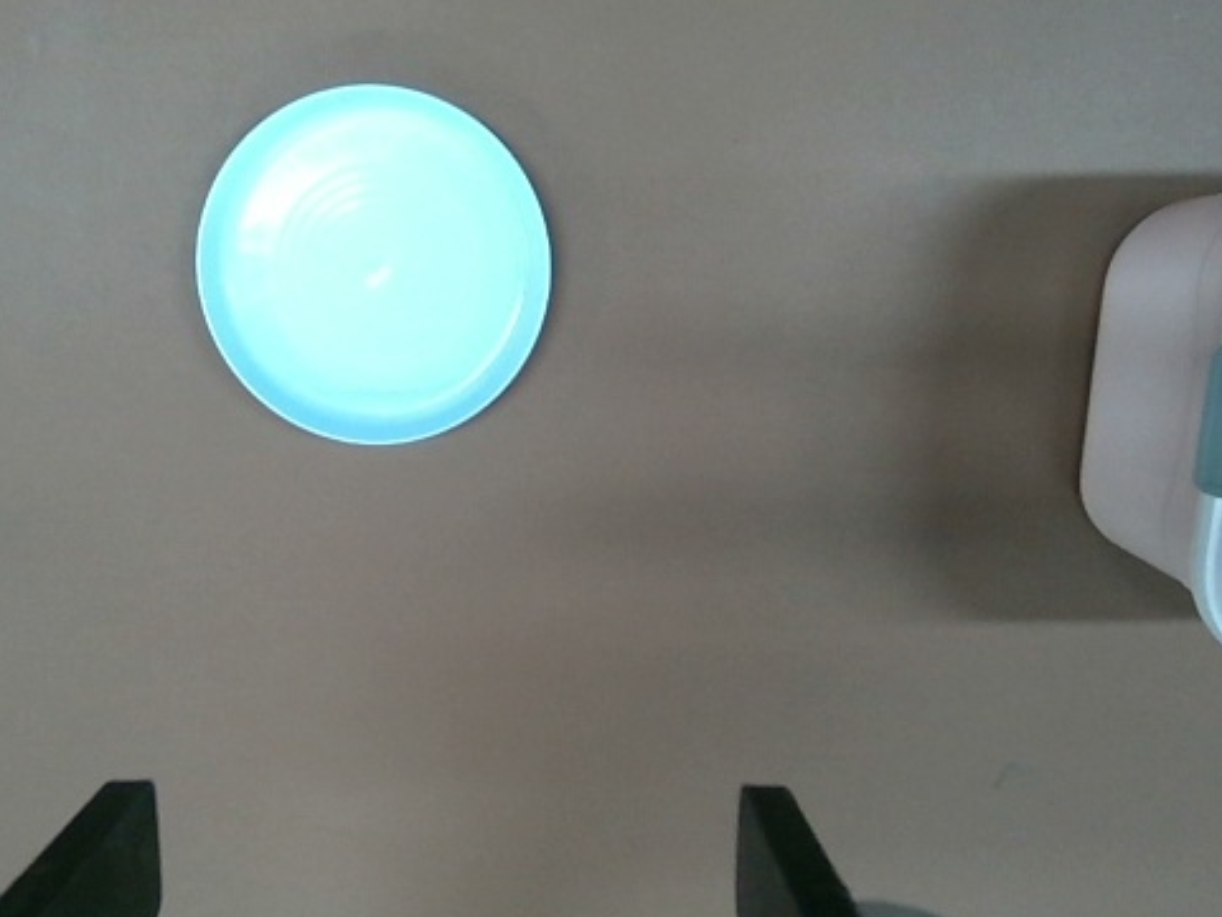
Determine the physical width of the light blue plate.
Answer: About 18.4 centimeters
